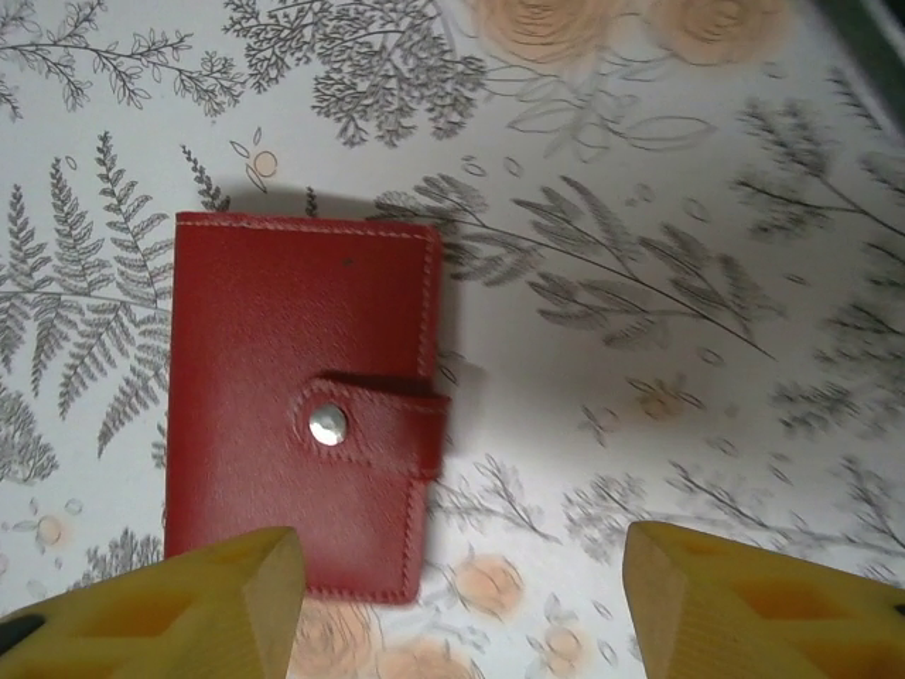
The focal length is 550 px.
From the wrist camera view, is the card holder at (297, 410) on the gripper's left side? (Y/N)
Y

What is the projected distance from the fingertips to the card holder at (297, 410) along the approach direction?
Still 5.2 centimetres.

